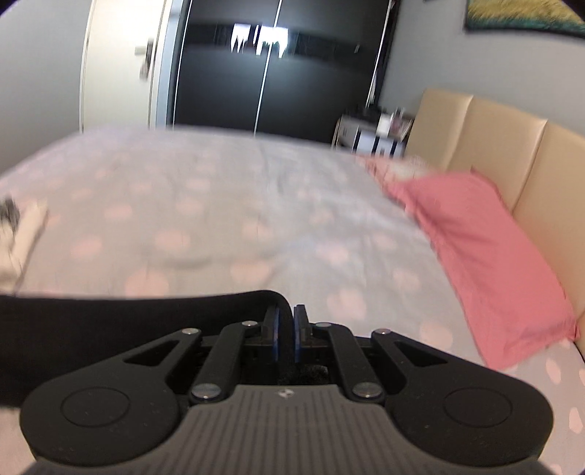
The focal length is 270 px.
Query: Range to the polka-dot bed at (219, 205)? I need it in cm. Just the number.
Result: 64.7
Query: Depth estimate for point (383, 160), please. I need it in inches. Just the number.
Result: 46.8
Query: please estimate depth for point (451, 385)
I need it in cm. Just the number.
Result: 5.3
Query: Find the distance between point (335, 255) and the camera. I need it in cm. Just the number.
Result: 56.1
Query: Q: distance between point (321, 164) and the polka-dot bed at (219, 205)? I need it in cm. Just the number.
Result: 60.1
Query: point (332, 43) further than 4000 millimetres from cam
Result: no
